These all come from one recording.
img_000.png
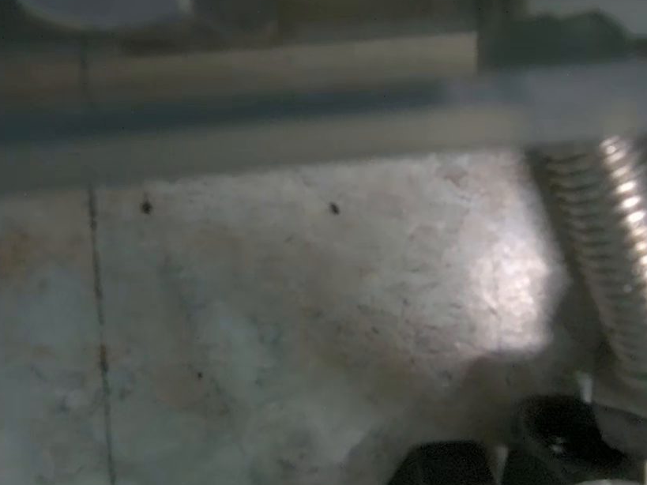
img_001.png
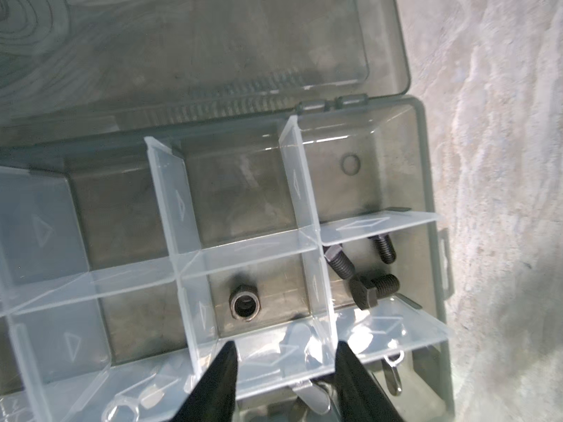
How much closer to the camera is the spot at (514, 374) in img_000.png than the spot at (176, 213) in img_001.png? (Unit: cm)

3.6

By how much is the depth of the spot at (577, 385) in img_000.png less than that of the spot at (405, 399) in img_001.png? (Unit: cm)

7.5

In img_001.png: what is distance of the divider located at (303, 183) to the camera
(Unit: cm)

12.1

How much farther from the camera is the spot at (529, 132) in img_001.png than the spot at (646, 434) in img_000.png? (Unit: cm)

12.9

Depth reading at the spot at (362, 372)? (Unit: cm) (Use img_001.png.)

7.3

